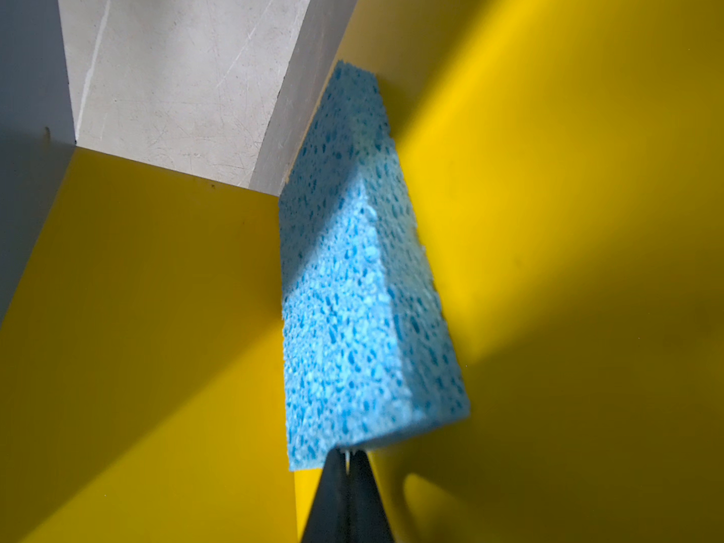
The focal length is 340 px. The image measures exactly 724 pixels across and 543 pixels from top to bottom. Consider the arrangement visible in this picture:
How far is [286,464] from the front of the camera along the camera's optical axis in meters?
0.154

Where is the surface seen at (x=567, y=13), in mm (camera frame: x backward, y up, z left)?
(-66, 46, -39)

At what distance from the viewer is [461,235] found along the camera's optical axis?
8.4 cm

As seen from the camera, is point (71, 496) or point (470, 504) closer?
point (470, 504)

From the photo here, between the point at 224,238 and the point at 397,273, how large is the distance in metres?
0.147

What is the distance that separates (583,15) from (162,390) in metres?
0.176

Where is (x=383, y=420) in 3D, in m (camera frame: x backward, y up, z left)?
(-0.074, -0.030, -0.004)

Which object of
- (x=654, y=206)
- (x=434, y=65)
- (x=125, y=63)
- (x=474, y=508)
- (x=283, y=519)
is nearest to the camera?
(x=654, y=206)

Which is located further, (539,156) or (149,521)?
(149,521)

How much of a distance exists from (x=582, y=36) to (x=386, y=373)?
71 millimetres

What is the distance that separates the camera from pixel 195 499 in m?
0.132

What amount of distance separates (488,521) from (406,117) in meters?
0.102

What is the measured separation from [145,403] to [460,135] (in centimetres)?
15.1

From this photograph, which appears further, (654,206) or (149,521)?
(149,521)

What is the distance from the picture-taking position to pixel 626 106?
0.183 ft

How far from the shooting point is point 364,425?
81 mm

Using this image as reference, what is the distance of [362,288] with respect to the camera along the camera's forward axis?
0.291 feet

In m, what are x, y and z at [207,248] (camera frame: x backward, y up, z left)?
(-0.189, 0.012, 0.088)

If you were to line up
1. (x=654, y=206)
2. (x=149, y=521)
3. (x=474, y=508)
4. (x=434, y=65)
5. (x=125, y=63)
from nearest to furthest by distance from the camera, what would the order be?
(x=654, y=206), (x=474, y=508), (x=434, y=65), (x=149, y=521), (x=125, y=63)

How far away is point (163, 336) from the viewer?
0.509 ft

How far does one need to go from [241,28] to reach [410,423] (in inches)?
14.90

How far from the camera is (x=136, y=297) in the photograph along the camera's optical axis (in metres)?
0.158

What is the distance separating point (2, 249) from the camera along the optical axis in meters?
0.121
